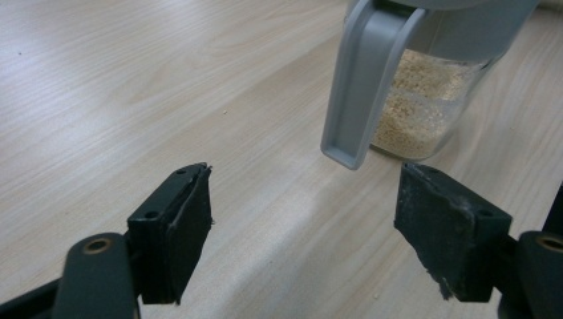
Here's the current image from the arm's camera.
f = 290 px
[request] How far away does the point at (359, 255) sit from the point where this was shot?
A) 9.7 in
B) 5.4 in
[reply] B
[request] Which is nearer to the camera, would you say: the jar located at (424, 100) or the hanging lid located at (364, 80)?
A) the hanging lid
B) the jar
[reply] A
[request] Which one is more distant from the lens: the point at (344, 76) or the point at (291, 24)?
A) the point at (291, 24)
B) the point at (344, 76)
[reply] A
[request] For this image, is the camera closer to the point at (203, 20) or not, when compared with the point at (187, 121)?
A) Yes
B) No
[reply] B
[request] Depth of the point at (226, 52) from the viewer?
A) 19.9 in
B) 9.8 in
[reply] B
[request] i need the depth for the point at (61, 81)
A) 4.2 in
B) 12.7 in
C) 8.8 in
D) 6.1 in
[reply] C
